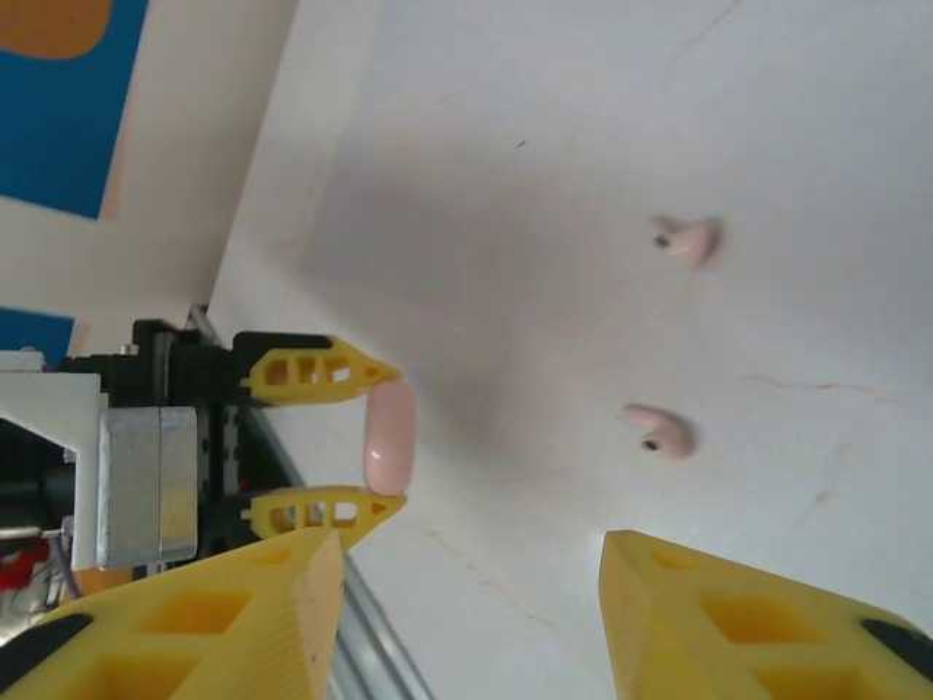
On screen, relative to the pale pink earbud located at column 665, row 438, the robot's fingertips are lower.
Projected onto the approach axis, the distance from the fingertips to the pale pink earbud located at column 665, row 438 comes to 10 cm.
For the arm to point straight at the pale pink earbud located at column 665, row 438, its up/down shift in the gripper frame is 5 cm down.
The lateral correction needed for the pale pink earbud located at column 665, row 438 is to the right.
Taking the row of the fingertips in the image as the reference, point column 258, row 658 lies below it.
